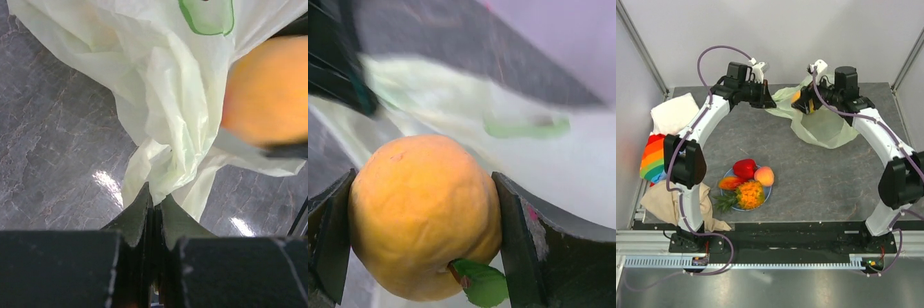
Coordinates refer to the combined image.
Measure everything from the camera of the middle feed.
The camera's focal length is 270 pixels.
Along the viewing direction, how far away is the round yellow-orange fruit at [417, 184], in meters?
0.111 m, roughly.
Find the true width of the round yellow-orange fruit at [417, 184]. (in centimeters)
That'd be about 6.8 cm.
